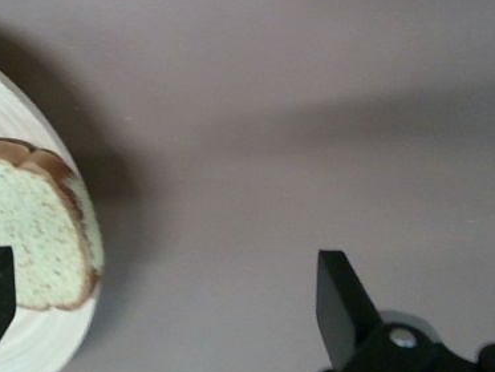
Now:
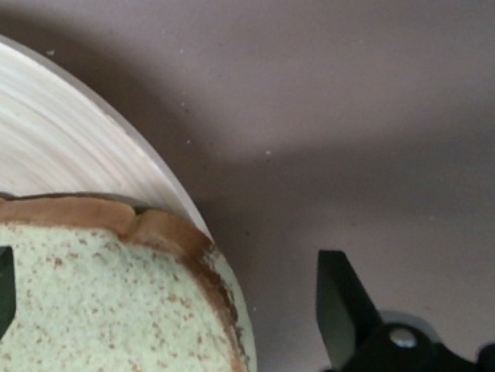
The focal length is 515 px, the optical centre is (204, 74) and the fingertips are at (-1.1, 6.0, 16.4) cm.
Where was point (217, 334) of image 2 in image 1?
[69, 226]
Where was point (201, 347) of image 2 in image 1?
[61, 235]
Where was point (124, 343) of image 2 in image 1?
[18, 233]
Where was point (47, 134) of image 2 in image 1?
out of view
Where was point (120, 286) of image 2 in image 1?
[15, 196]
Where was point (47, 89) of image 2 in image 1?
out of view
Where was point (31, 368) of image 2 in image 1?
out of view
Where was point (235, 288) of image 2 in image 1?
[85, 200]
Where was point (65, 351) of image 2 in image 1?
out of view
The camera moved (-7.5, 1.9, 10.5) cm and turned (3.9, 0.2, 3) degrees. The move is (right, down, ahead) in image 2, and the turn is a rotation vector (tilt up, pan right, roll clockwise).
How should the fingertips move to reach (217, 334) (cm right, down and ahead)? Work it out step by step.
Match in image 1: (69, 226)
Lens distortion: small
Corrected for the turn = (69, 226) rotated by (-3.9, -0.2, -3) degrees = (73, 272)
Shift in x = 73 - 217 = -144 px
Pixels from centre = 73 - 204 = -131 px
Depth = (focal length * move right - pixels from centre * move ahead) / shift = (515 * (-7.5) - (-131) * 10.5) / (-144) = (-3862.5 - (-1375.5)) / (-144) = -2487 / (-144) = 17.3 cm
Right of the camera = (x - centre x) * depth / focal length = (217 - 204) * 17.3 / 515 = 0.4 cm
Down from the camera = (y - centre y) * depth / focal length = (334 - 74) * 17.3 / 515 = 8.7 cm
From the fingertips = (right, down, depth) - fingertips = (0.4, 8.7, 17.3) - (-1.1, 6.0, 16.4) = (1.5, 2.7, 0.9) cm
Between the fingers? no
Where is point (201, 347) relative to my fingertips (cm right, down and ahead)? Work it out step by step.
Match in image 1: (61, 235)
Lens distortion: small
Corrected for the turn = (61, 235) rotated by (-3.9, -0.2, -3) degrees = (65, 282)
Shift in x = 65 - 201 = -136 px
Pixels from centre = 65 - 204 = -139 px
Depth = (focal length * move right - pixels from centre * move ahead) / shift = (515 * (-7.5) - (-139) * 10.5) / (-136) = (-3862.5 - (-1459.5)) / (-136) = -2403 / (-136) = 17.7 cm
Right of the camera = (x - centre x) * depth / focal length = (201 - 204) * 17.7 / 515 = -0.1 cm
Down from the camera = (y - centre y) * depth / focal length = (347 - 74) * 17.7 / 515 = 9.4 cm
From the fingertips = (right, down, depth) - fingertips = (-0.1, 9.4, 17.7) - (-1.1, 6.0, 16.4) = (1.0, 3.4, 1.3) cm
Between the fingers? no
